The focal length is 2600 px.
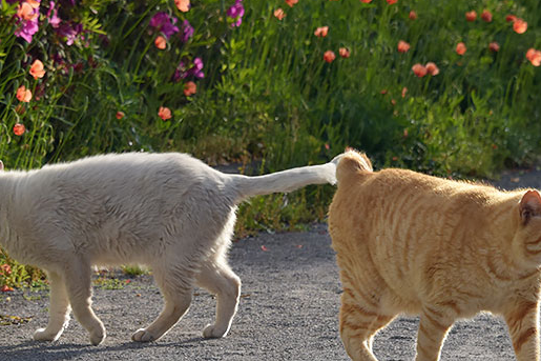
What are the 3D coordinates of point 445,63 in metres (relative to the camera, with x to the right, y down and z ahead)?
(1.64, -1.09, 24.42)

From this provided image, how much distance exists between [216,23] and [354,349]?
11195 mm

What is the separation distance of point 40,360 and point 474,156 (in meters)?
10.8

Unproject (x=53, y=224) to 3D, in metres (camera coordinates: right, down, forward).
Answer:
(-1.11, 0.23, 13.32)

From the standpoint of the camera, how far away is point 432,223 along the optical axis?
36.1 feet

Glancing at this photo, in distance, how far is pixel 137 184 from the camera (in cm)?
1328

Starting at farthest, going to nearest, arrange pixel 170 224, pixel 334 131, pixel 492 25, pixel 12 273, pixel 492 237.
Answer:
pixel 492 25
pixel 334 131
pixel 12 273
pixel 170 224
pixel 492 237

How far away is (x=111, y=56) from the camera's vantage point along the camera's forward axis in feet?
67.8

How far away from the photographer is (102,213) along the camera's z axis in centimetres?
1332

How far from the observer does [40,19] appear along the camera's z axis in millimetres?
18430

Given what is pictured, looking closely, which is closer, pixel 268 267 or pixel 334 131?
pixel 268 267

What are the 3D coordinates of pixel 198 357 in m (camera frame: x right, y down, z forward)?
(-0.35, 0.85, 12.54)

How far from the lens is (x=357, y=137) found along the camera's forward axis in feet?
71.2

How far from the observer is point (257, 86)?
21.8 metres

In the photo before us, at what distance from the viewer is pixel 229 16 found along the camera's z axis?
866 inches

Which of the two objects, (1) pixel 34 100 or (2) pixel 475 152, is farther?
(2) pixel 475 152

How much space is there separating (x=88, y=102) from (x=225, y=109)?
7.86 feet

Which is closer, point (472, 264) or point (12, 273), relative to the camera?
point (472, 264)

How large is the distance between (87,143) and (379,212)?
26.2ft

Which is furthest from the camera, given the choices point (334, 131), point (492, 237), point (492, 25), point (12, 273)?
point (492, 25)

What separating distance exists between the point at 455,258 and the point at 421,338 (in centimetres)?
38

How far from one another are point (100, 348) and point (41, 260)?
69cm

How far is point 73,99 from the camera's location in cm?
1944
